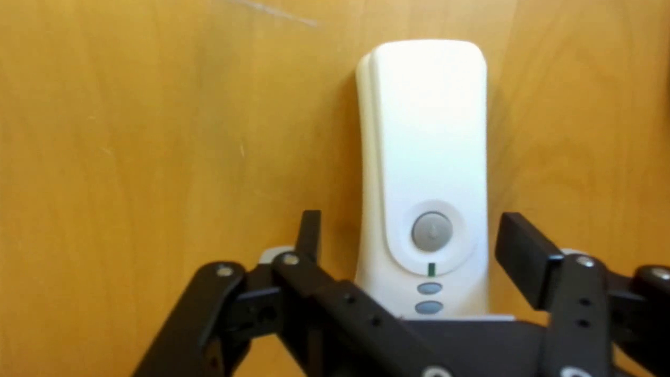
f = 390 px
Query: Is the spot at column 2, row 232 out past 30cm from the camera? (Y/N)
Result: N
